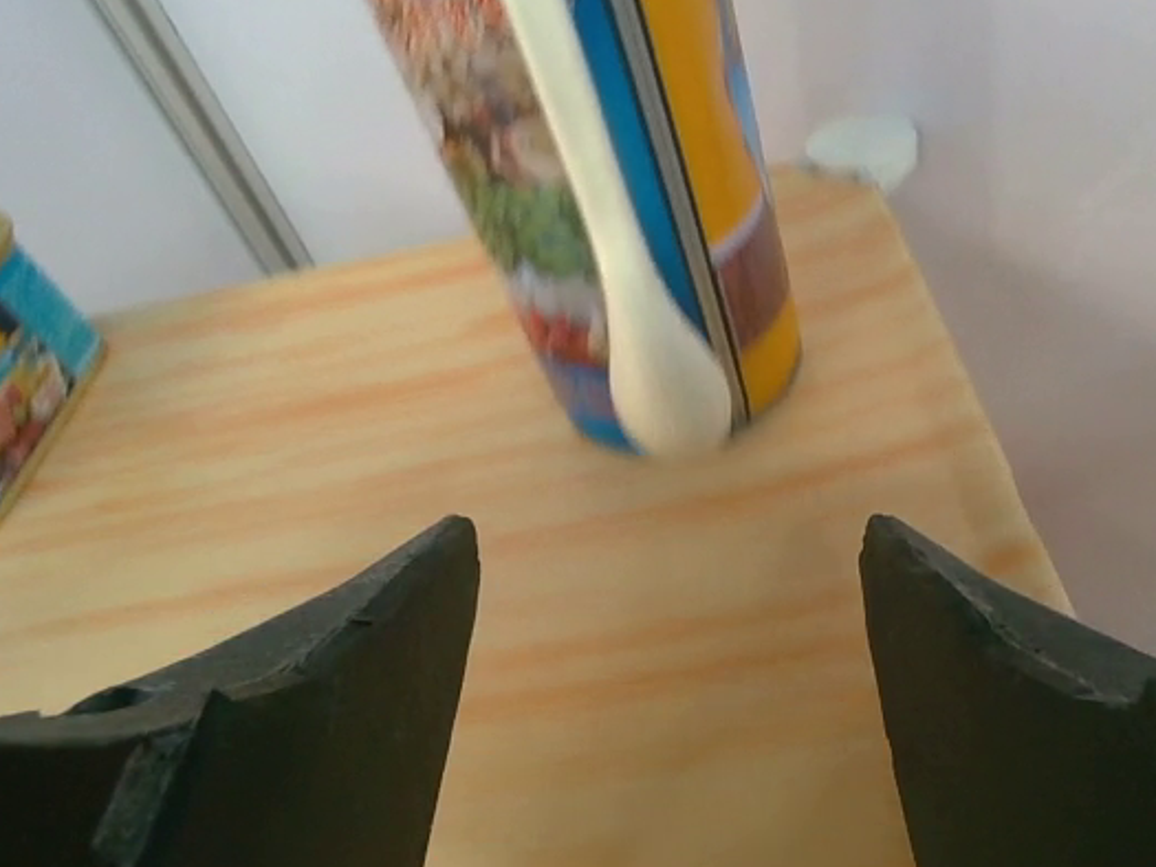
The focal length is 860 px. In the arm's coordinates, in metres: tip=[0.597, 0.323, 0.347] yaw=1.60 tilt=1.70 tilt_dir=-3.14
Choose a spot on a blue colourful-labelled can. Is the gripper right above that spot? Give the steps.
Blue colourful-labelled can: pixel (34, 350)
Where the gripper would land: (697, 620)
Offset right in the image: about -0.202 m
Offset up in the image: about 0.113 m
Image right, in the arm's axes = (cos(yaw), sin(yaw)) = (cos(1.60), sin(1.60)) = (-0.029, 1.000)
Image up, in the arm's axes = (-sin(yaw), cos(yaw)) = (-1.000, -0.029)
Move = offset right * image right + offset up * image up = -0.202 * (-0.029, 1.000) + 0.113 * (-1.000, -0.029) = (-0.107, -0.205) m
Goal = tip + move = (0.597, 0.323) + (-0.107, -0.205) = (0.490, 0.118) m
Length of the move = sqrt((-0.107)^2 + (-0.205)^2) = 0.231 m
Lined up (within 0.02 m)? 0.231 >= 0.02, so no
